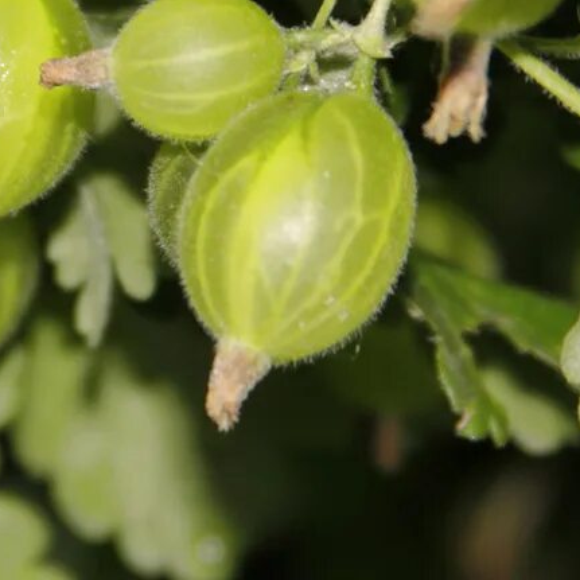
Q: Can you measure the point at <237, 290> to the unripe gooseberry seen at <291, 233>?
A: 0.5cm.
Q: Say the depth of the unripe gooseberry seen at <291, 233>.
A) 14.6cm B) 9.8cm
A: A
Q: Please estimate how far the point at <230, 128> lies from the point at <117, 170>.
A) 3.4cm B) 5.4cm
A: A
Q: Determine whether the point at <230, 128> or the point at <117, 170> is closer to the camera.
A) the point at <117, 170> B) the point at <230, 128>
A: B
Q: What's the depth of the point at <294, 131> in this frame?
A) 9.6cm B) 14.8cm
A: B
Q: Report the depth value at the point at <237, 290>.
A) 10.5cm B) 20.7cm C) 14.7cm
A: C
